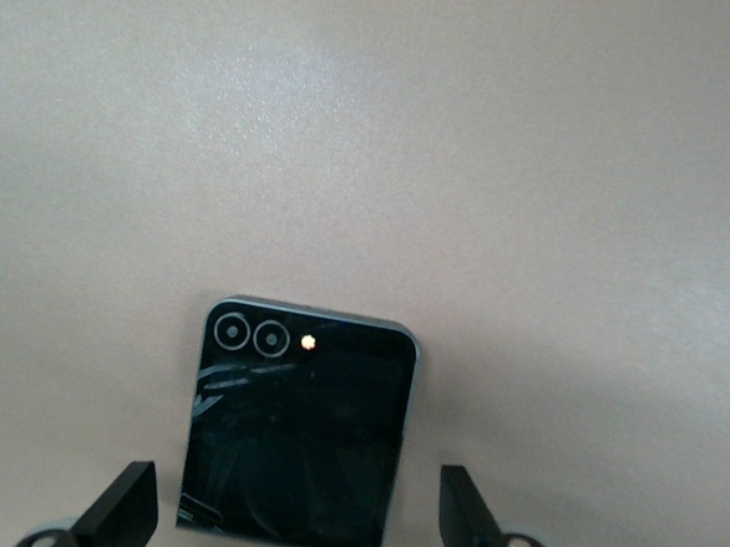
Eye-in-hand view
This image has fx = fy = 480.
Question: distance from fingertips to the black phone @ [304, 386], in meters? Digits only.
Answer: 0.031

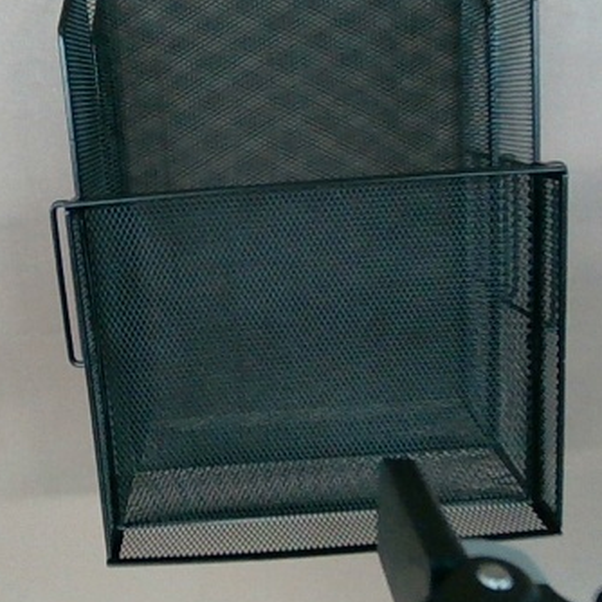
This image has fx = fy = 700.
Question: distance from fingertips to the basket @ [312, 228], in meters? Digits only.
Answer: 0.342

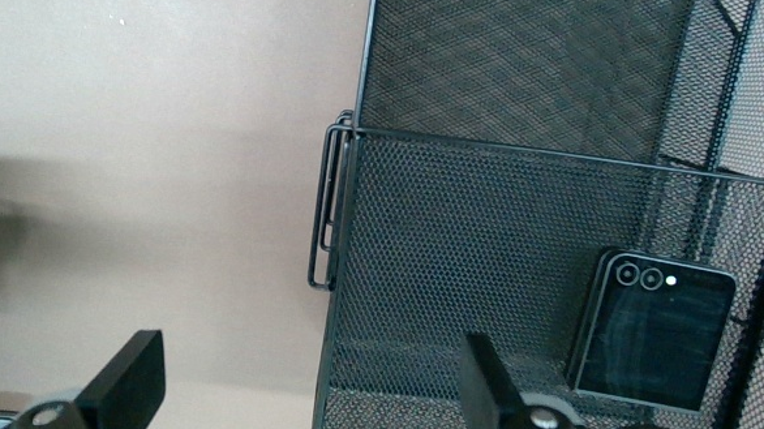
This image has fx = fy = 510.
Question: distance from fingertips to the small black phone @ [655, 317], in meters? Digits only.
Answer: 0.203

